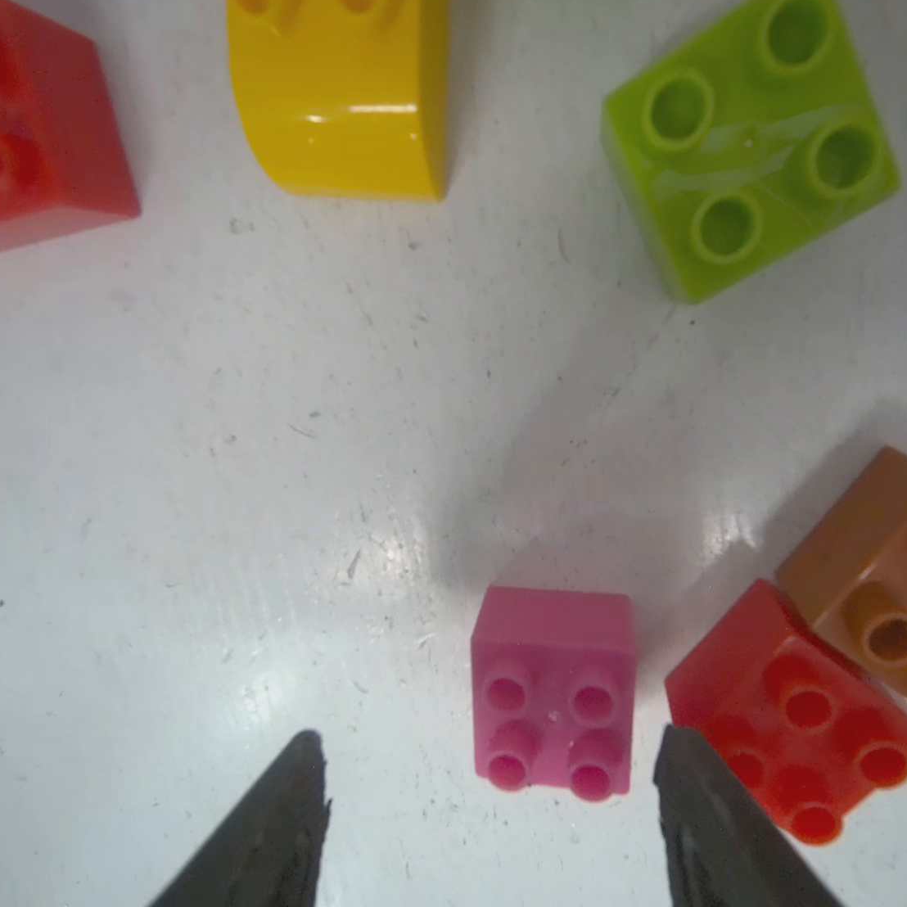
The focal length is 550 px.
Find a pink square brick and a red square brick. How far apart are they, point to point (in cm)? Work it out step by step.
Pink square brick: at (555, 689), depth ≈ 10.4 cm
Red square brick: at (796, 742), depth ≈ 10.0 cm
Gap across the image ≈ 4.3 cm
Depth gap = 10.4 − 10.0 = 0.4 cm
Distance = √(gap across the image² + depth gap²) = √(4.3² + 0.4²) = 4.3 cm
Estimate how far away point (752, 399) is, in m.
0.104
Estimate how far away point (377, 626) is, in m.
0.130
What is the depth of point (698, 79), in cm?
7.4
